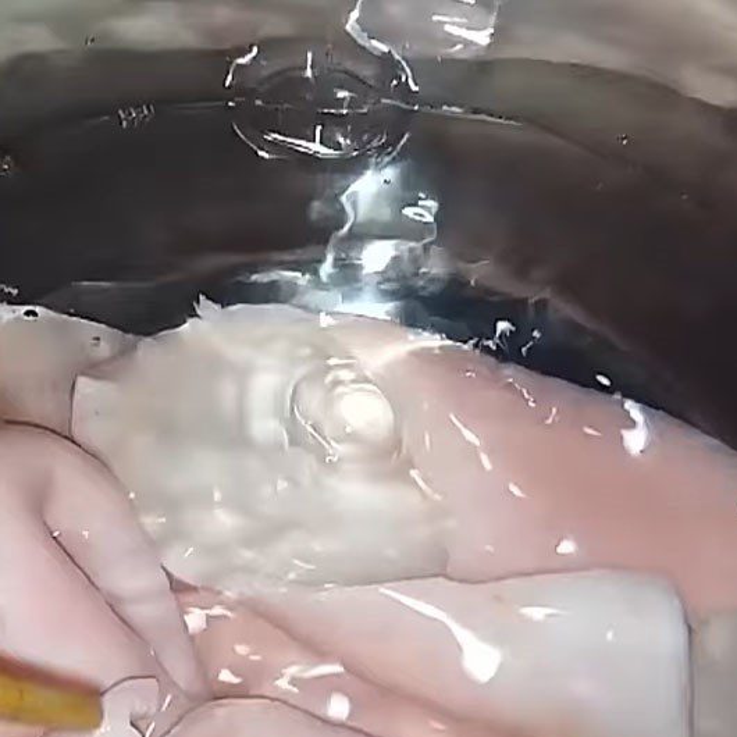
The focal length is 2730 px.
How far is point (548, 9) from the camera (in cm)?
39.1
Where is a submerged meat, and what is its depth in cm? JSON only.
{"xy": [484, 501], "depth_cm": 37.0}
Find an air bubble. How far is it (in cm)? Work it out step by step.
Position in the image: (321, 102)
Opposite edges: (231, 99), (412, 106)
Apparent span = √((412 − 231)² + (106 − 99)²) = 181 px
Real span ≈ 2.8 cm
Depth = focal length × real span ÷ apparent span = 2730 × 2.8 ÷ 181 = 42.2 cm
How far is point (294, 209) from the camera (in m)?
0.421
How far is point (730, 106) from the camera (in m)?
0.392
